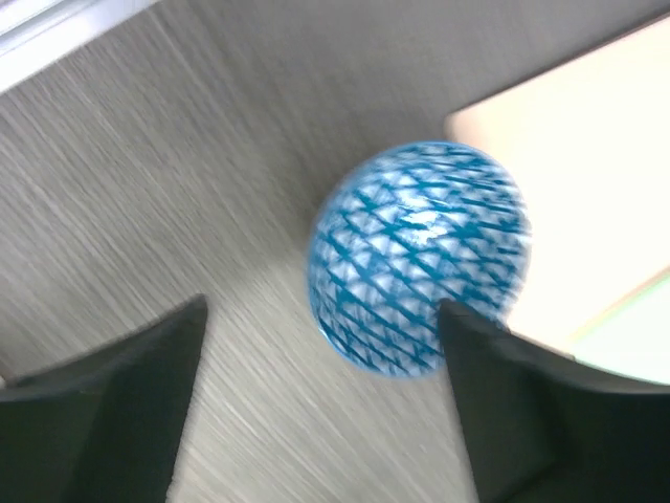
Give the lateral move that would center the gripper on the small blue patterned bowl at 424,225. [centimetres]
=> 4.3 cm right
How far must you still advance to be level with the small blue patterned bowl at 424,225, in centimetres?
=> 4.6 cm
